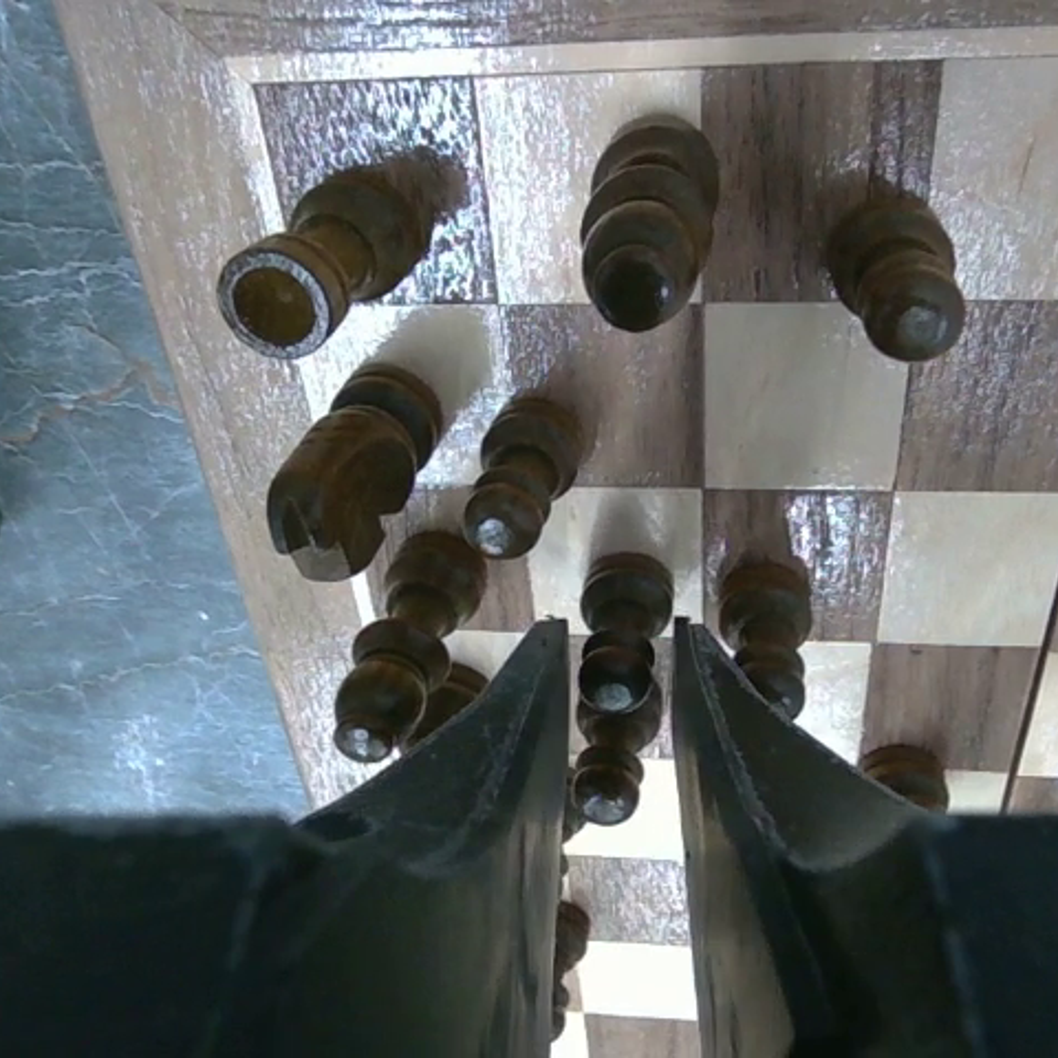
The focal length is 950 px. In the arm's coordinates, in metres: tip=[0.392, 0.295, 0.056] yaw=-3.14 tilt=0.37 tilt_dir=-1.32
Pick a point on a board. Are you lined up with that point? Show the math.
Board: at (1003, 177)
Spot straight below the gripper: (620, 643)
Gap right in the image ≈ 0.049 m
Gap up in the image ≈ 0.068 m
Image right, in the arm's axes = (cos(yaw), sin(yaw)) = (cos(-3.14), sin(-3.14)) = (-1.000, -0.002)
Image up, in the arm's axes = (-sin(yaw), cos(yaw)) = (0.002, -1.000)
Move = gap right * image right + gap up * image up = 0.049 * (-1.000, -0.002) + 0.068 * (0.002, -1.000) = (-0.049, -0.068) m
Target = tip + move = (0.392, 0.295) + (-0.049, -0.068) = (0.343, 0.227) m
Length of the move = sqrt((-0.049)^2 + (-0.068)^2) = 0.084 m
Lined up (within 0.02 m)? 0.084 >= 0.02, so no
